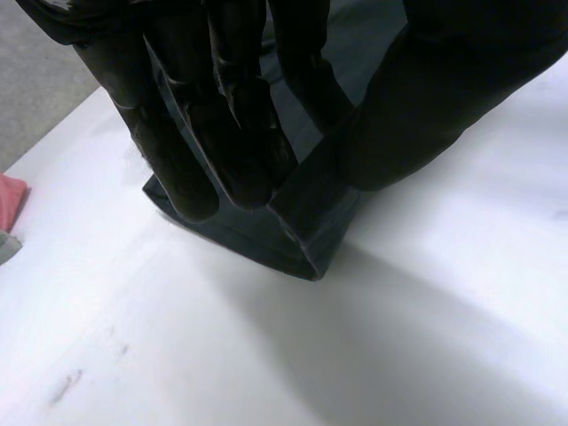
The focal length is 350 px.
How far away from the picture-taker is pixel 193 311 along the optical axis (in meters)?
0.222

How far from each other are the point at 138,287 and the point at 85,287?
0.066 m

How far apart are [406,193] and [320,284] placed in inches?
2.86

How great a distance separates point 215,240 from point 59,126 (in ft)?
1.871

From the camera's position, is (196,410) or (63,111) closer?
(196,410)

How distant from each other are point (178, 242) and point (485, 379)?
0.215m

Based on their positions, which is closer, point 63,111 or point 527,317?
point 527,317

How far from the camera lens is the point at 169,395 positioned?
0.192 meters

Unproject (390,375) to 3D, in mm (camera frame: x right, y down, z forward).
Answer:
(45, 69, 149)

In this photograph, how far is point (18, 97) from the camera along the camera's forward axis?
0.611 metres

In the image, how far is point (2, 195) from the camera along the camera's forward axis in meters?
0.435

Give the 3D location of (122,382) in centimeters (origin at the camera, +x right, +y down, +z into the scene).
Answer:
(-10.0, 10.2, 21.3)

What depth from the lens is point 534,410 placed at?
0.405 feet

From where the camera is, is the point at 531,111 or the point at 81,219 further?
the point at 81,219

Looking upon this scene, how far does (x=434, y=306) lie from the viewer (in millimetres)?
158

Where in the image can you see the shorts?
(307,226)

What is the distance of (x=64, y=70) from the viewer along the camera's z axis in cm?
64.1

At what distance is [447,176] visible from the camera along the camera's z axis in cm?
19.6
